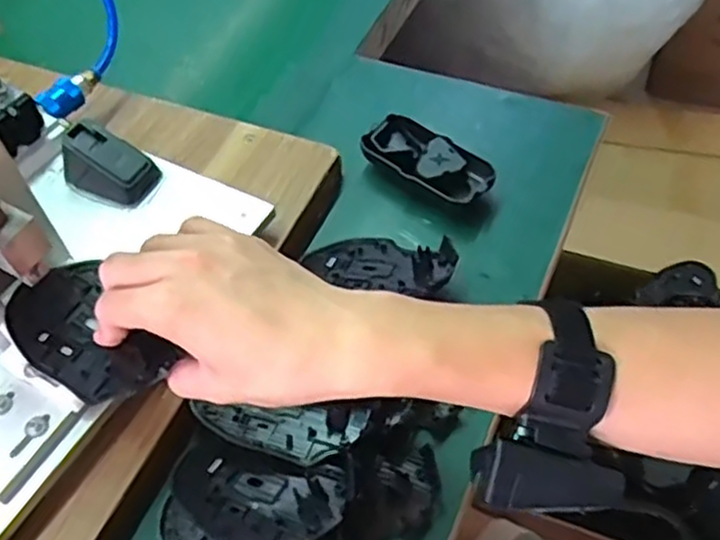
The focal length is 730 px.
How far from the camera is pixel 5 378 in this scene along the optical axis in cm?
43.6

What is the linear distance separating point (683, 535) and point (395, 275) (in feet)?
1.670

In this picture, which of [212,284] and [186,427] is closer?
[212,284]

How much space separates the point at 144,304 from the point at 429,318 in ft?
0.451

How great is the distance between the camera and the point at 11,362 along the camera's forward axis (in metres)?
0.438

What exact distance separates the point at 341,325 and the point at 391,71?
380mm

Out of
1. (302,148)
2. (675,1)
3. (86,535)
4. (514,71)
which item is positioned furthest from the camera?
(514,71)

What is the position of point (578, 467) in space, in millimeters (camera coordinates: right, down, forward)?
(107, 96, 355)

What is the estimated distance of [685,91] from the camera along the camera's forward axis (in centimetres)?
179.6

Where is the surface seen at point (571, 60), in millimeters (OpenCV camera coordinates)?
(379, -375, 1301)

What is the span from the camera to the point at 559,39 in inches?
49.49

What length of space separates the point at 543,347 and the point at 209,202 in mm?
282

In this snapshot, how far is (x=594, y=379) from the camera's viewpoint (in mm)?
340

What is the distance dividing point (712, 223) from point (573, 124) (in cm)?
57.9

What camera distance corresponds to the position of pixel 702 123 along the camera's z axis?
1.330 metres

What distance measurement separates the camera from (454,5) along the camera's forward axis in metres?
1.226

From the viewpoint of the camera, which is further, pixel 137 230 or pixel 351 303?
pixel 137 230

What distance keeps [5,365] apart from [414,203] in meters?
0.314

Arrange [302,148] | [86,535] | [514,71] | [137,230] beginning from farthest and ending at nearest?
[514,71]
[302,148]
[137,230]
[86,535]

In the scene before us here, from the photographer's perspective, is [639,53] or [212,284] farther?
[639,53]

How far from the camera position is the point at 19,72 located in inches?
26.47

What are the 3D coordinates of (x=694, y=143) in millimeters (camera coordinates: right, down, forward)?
(591, -224, 1286)

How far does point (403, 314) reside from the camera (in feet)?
1.155
